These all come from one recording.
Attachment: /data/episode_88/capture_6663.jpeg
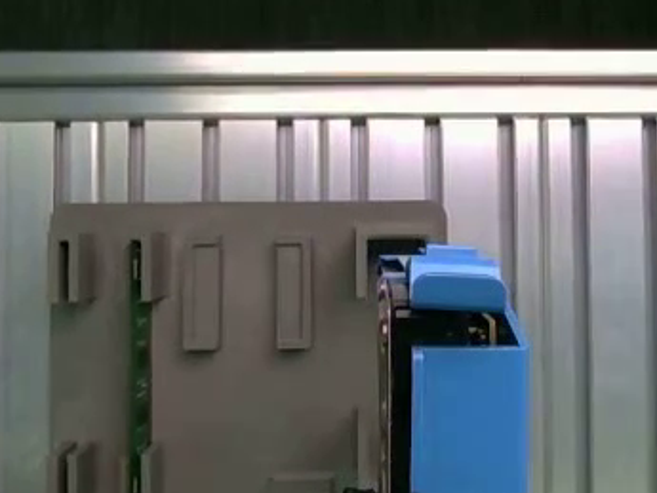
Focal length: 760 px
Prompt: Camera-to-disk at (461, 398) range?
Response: Roughly 0.120 metres.

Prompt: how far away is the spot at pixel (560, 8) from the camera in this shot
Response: Roughly 1.177 metres.

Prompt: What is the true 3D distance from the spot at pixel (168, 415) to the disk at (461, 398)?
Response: Roughly 0.308 metres.

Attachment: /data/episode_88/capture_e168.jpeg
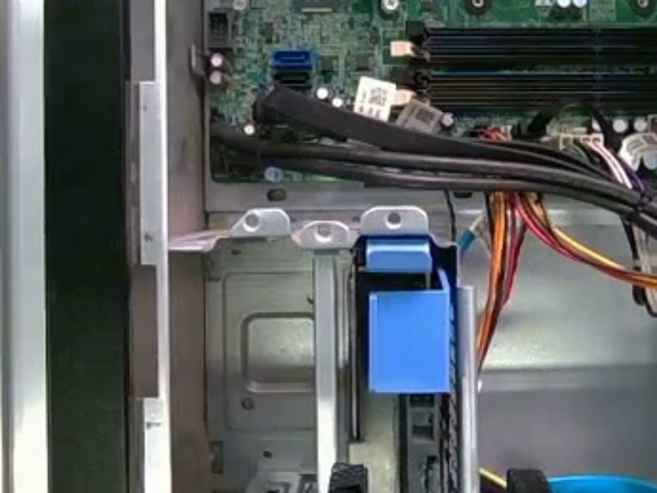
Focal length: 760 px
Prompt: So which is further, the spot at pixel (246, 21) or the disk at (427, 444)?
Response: The spot at pixel (246, 21).

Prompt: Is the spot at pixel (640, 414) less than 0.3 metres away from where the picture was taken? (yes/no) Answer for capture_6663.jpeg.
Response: No.

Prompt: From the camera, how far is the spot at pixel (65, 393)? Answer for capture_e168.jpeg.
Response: Roughly 0.182 metres.

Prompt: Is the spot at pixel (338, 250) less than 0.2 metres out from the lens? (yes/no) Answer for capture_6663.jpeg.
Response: No.

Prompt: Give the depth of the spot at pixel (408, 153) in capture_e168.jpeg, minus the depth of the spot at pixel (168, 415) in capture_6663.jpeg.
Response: -0.141 metres.

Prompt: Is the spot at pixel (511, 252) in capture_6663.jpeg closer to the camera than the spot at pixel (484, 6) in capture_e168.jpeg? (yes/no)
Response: No.

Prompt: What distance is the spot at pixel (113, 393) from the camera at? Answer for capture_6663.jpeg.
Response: Roughly 0.405 metres.

